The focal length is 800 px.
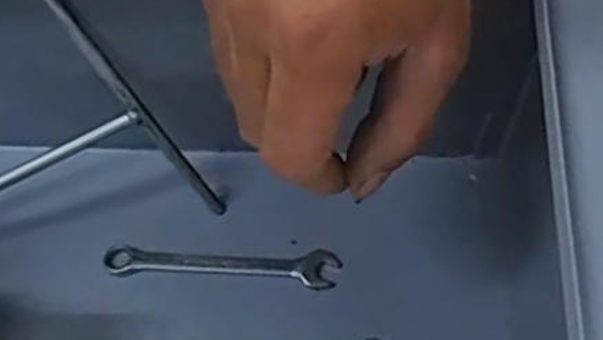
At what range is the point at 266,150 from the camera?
26.4cm

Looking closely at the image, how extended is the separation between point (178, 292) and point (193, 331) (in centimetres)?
2.5

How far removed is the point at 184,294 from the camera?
1.580 feet

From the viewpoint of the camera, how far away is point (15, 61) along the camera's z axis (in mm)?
439

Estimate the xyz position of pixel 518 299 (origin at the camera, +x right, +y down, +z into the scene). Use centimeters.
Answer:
(12.8, 7.6, 45.7)

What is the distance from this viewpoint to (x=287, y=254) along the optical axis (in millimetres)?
489

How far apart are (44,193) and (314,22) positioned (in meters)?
0.330

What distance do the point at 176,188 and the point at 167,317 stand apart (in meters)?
0.084

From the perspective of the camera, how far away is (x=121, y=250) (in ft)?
1.620

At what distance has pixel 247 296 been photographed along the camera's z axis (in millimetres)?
480

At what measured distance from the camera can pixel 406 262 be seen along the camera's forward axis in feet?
1.576

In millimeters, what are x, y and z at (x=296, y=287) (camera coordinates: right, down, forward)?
(-3, 71, 481)

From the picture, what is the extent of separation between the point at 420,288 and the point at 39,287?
0.226 m

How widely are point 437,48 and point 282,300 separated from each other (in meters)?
0.255

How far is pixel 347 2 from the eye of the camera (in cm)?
23.4

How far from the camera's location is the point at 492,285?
463 millimetres

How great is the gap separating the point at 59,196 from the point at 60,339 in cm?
9.3

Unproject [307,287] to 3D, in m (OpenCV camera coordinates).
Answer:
(0.004, 0.071, 0.482)
